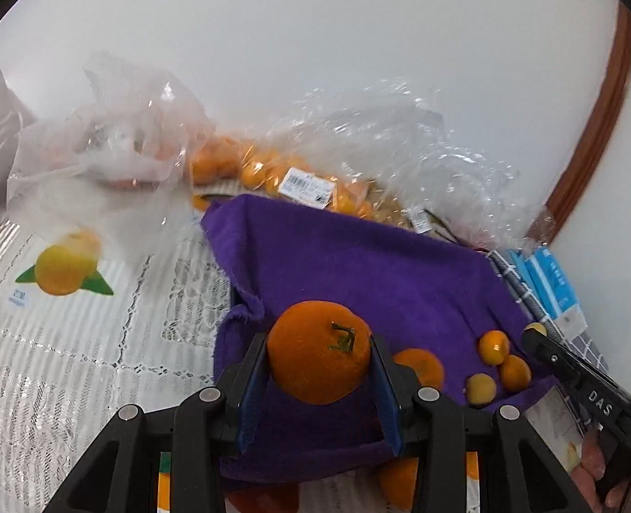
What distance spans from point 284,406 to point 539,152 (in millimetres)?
686

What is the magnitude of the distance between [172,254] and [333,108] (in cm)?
28.7

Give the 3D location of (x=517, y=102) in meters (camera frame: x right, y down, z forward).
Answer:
(0.384, -0.302, 0.372)

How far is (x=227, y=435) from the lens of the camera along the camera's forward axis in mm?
63

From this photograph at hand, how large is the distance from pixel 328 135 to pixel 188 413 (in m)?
0.360

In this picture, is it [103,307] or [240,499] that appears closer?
[240,499]

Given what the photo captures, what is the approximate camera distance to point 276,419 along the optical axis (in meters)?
0.133

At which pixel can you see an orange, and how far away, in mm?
(319, 350), 101 mm

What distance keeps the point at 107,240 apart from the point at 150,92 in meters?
0.120

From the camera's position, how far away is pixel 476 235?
406 mm

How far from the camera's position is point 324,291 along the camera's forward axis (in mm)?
226

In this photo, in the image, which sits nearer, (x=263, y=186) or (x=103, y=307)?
(x=103, y=307)

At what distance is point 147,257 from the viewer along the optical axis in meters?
0.188

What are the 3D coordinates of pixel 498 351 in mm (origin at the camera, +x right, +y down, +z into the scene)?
(173, 88, 213)

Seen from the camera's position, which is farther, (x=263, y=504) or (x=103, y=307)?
(x=103, y=307)

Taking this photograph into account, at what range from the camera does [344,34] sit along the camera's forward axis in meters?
0.291

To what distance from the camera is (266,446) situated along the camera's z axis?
0.391ft

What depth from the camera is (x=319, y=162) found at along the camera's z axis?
340 mm
